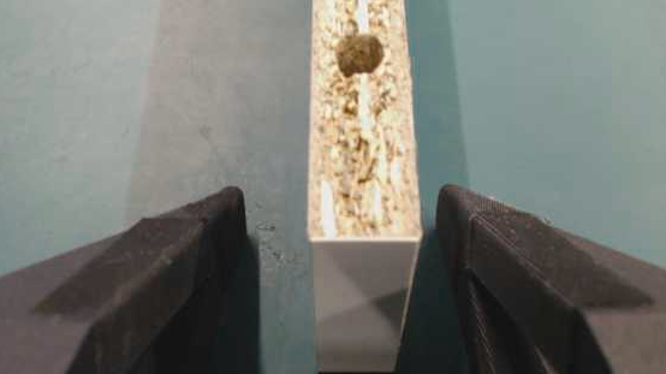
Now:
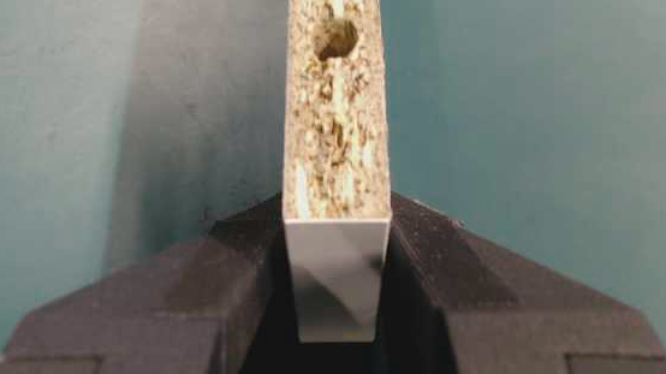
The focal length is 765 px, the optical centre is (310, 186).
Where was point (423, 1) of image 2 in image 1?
[441, 28]
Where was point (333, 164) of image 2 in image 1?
[360, 180]
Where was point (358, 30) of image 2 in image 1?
[384, 46]
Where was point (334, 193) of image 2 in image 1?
[361, 210]
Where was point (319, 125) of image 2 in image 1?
[344, 141]
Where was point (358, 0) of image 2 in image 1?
[384, 16]
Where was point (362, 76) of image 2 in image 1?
[389, 92]
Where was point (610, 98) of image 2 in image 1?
[632, 126]
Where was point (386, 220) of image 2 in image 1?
[415, 237]
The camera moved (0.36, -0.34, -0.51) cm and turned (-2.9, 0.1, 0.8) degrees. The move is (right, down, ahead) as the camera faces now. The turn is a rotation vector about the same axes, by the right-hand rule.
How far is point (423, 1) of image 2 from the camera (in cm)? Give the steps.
Same point in image 1: (441, 28)
Lens distortion: small
Without the rotation = (441, 28) rotated by (2.9, -0.1, -0.8) degrees = (439, -15)
Disparity in x = 439 - 423 = 16 px
Pixels from centre = 439 - 310 = 129 px
Depth = (focal length × move right - pixels from centre × move ahead) / disparity = (765 × 0.36 - 129 × (-0.51)) / 16 = (275.4 - (-65.79)) / 16 = 341.19 / 16 = 21.3 cm
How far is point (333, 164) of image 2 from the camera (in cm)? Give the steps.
Same point in image 1: (360, 180)
Lens distortion: small
Without the rotation = (360, 180) rotated by (2.9, -0.1, -0.8) degrees = (358, 141)
Disparity in x = 358 - 333 = 25 px
Pixels from centre = 358 - 310 = 48 px
Depth = (focal length × move right - pixels from centre × move ahead) / disparity = (765 × 0.36 - 48 × (-0.51)) / 25 = (275.4 - (-24.48)) / 25 = 299.88 / 25 = 12.0 cm
